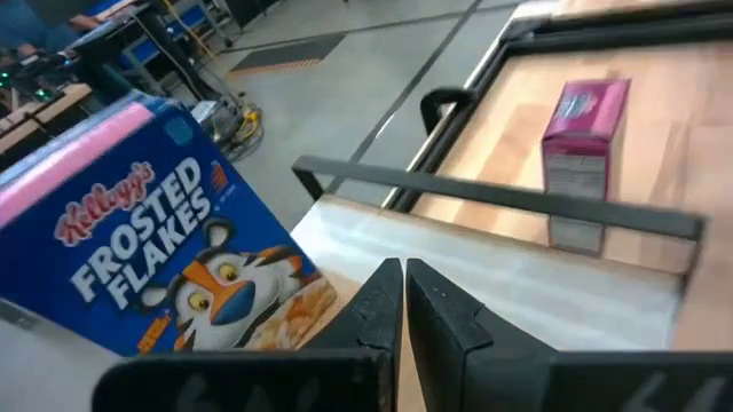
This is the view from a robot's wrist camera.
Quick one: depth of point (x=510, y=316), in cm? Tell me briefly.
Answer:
About 15.2cm.
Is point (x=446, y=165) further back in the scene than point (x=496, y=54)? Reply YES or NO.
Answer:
NO
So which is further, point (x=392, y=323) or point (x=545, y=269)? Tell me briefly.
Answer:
point (x=545, y=269)
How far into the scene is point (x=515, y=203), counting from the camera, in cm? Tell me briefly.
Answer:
15.0cm from the camera.
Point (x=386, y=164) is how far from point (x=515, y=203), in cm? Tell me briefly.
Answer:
Looks like 179.1cm.
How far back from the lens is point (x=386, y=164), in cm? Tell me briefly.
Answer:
About 192.6cm from the camera.
